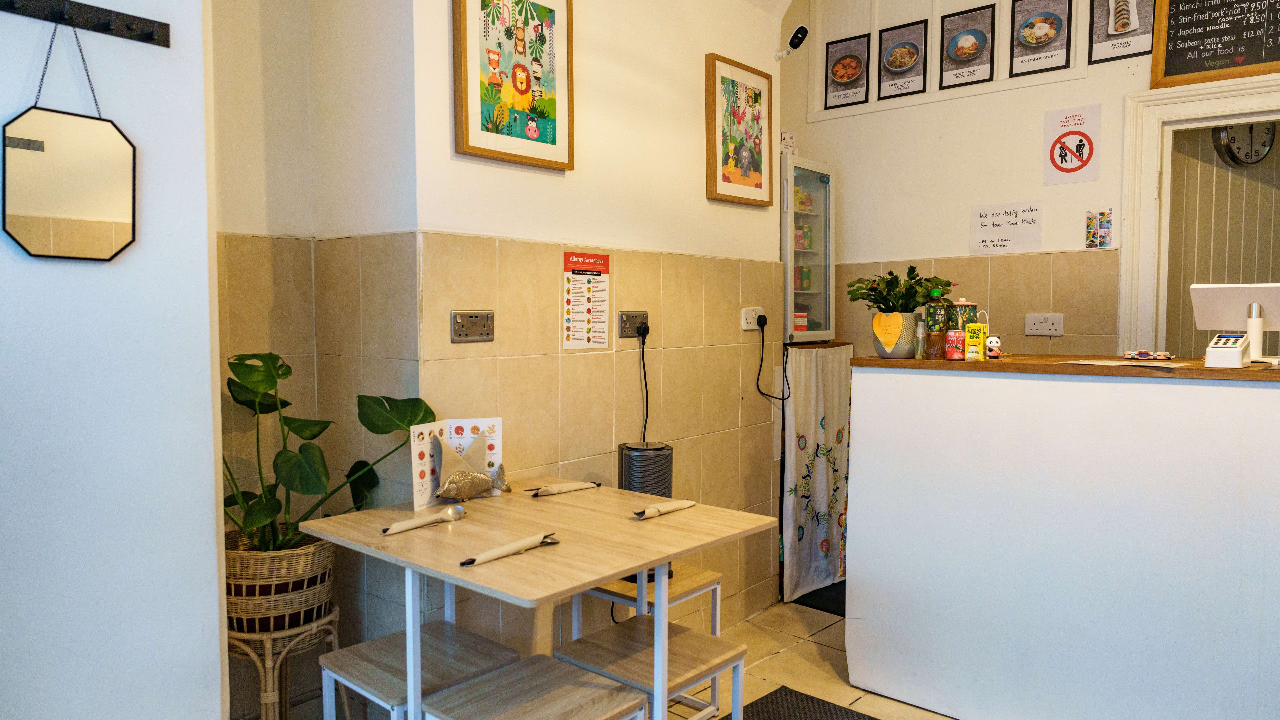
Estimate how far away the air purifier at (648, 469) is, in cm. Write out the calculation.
Opposite edges: (645, 441), (645, 493)
Real size ≈ 16.4 cm
Size in pixels = 493 − 441 = 52 px
Focal length ≈ 800 px
Depth = focal length × real size ÷ size in pixels = 800 × 16.4 ÷ 52 = 252.3 cm
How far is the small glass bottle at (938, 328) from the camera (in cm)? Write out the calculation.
Opposite edges: (936, 288), (936, 359)
Real size ≈ 23.1 cm
Size in pixels = 359 − 288 = 71 px
Depth = focal length × real size ÷ size in pixels = 800 × 23.1 ÷ 71 = 260.3 cm
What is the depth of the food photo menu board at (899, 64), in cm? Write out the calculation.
Opposite edges: (903, 24), (901, 95)
Real size ≈ 33.7 cm
Size in pixels = √((903 − 901)² + (95 − 24)²) = 71 px
Depth = focal length × real size ÷ size in pixels = 800 × 33.7 ÷ 71 = 379.7 cm
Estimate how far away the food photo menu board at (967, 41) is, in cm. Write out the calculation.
Opposite edges: (969, 9), (968, 84)
Real size ≈ 33.5 cm
Size in pixels = √((969 − 968)² + (84 − 9)²) = 75 px
Depth = focal length × real size ÷ size in pixels = 800 × 33.5 ÷ 75 = 357.3 cm
